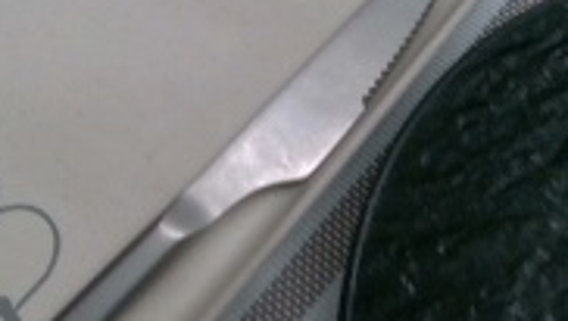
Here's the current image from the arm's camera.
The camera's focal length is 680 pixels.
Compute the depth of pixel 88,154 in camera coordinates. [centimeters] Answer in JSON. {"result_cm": 17.8}
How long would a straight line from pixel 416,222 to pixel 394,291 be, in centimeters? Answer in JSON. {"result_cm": 1.7}
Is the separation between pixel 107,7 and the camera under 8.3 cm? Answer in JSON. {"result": false}
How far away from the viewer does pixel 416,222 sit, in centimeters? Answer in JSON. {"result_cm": 15.7}
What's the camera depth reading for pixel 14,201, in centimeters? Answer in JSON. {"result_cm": 17.2}
